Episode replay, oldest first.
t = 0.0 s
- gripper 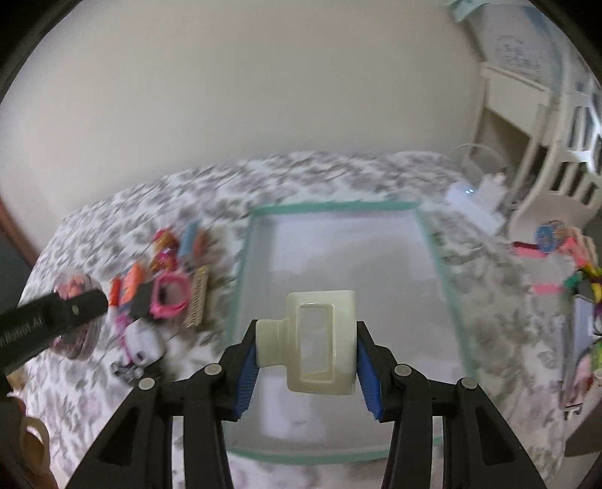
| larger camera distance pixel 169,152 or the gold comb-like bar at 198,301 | pixel 169,152 |
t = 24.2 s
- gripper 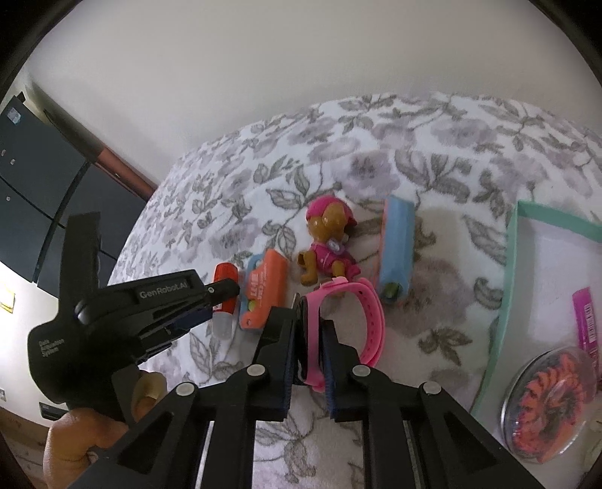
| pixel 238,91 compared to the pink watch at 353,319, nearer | pink watch at 353,319 |
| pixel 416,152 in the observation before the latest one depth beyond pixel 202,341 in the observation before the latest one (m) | 0.217 |
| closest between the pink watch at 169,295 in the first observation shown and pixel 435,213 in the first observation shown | pink watch at 169,295 in the first observation shown |
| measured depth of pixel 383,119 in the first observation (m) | 0.414 |
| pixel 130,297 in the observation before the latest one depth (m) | 0.243 |
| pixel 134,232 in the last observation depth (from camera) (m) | 0.559 |
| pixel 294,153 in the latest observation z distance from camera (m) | 0.288 |
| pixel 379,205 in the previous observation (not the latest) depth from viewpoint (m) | 0.300 |
